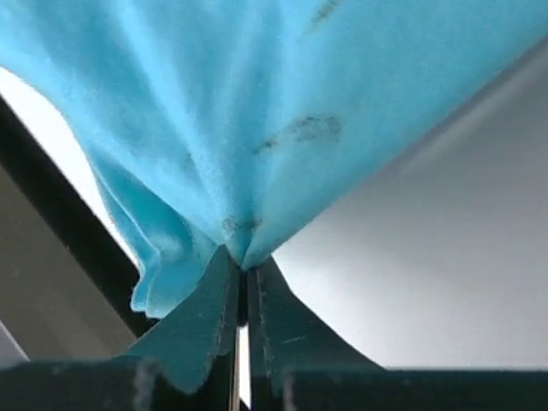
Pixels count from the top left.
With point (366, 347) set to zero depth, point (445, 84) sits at -45 millimeters.
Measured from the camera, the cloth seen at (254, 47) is 139 millimeters away.
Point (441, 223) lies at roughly 143 millimeters from the camera.
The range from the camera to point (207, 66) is 146 millimeters.
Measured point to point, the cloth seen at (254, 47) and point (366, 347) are 95 millimeters apart.
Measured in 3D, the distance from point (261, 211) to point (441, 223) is 45 millimeters.
